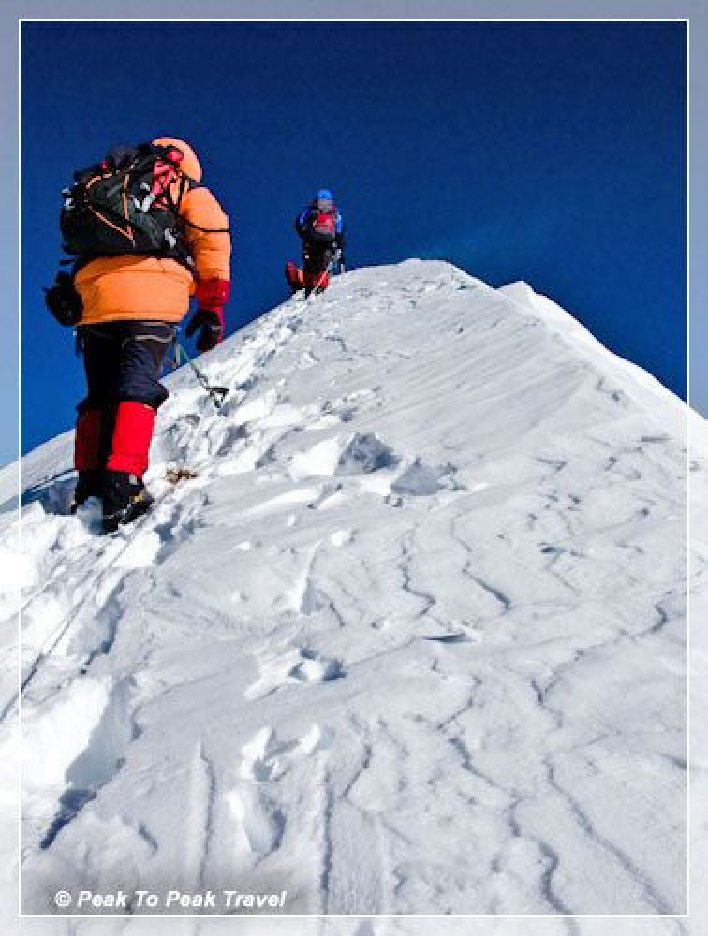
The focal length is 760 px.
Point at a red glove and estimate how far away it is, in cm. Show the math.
Location: (208, 313)
Opposite edges: (201, 351), (216, 279)
Apparent size = √((216 − 201)² + (351 − 279)²) = 74 px
Physical size ≈ 33.9 cm
Distance from the camera = focal length × physical size / apparent size = 760 × 33.9 / 74 = 348.2 cm
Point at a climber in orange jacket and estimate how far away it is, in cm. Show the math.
Location: (145, 328)
Opposite edges: (103, 526), (186, 145)
Apparent size = √((186 − 103)² + (526 − 145)²) = 390 px
Physical size ≈ 163.8 cm
Distance from the camera = focal length × physical size / apparent size = 760 × 163.8 / 390 = 319.2 cm
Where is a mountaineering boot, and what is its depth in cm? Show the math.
Location: (122, 498)
Opposite edges: (113, 532), (128, 472)
Apparent size = √((128 − 113)² + (532 − 472)²) = 62 px
Physical size ≈ 24.4 cm
Distance from the camera = focal length × physical size / apparent size = 760 × 24.4 / 62 = 299.1 cm
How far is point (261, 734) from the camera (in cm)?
177.2
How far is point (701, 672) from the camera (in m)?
1.771
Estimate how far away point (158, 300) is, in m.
3.164
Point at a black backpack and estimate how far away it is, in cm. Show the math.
Location: (124, 204)
Opposite edges: (62, 234), (184, 176)
Apparent size = √((184 − 62)² + (234 − 176)²) = 135 px
Physical size ≈ 53.4 cm
Distance from the camera = focal length × physical size / apparent size = 760 × 53.4 / 135 = 300.6 cm
